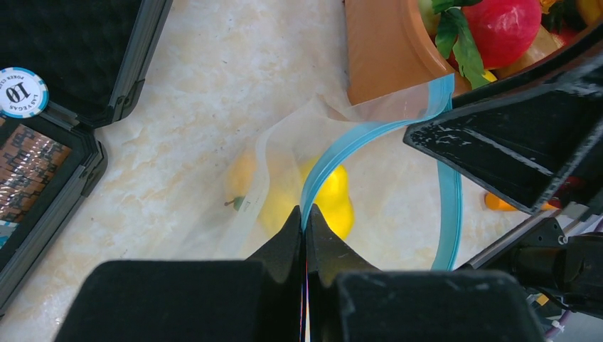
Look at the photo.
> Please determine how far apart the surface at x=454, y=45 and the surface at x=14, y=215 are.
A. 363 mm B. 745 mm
A
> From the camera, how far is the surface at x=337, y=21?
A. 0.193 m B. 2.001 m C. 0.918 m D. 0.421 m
D
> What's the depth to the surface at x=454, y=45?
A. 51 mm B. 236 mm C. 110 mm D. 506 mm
B
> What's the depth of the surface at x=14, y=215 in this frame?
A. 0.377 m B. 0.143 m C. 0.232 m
C
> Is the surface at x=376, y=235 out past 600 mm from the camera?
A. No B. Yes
A
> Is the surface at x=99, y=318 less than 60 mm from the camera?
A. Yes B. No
A
